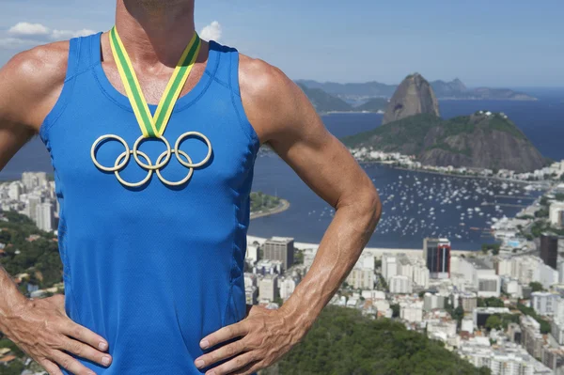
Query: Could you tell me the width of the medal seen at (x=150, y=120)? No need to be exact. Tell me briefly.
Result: 0.2m or so.
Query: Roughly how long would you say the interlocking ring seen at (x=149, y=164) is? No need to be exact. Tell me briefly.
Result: 0.2m or so.
